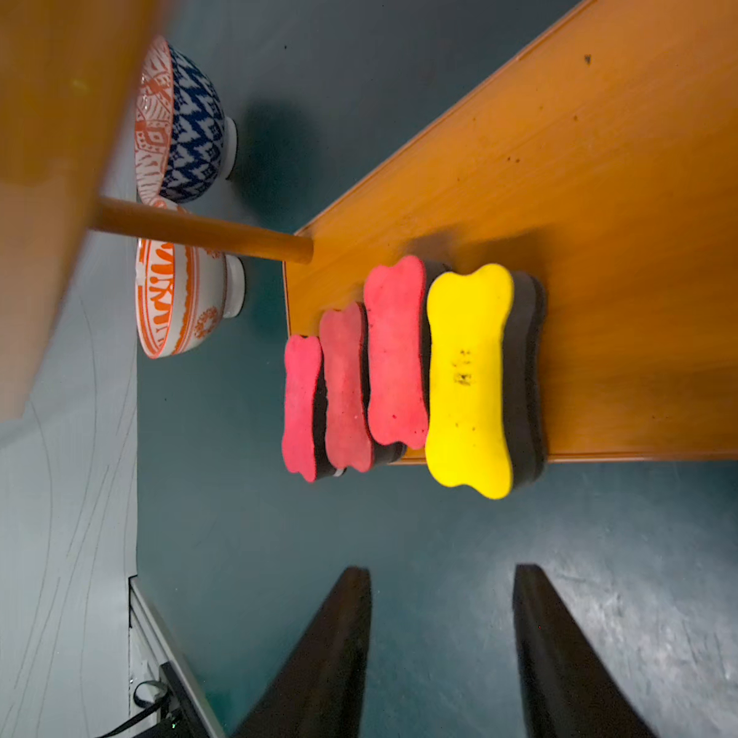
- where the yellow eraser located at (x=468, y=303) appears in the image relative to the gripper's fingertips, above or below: above
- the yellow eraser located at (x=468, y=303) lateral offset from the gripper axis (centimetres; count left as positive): -1.0
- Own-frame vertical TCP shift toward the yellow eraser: up
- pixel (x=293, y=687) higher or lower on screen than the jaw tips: lower
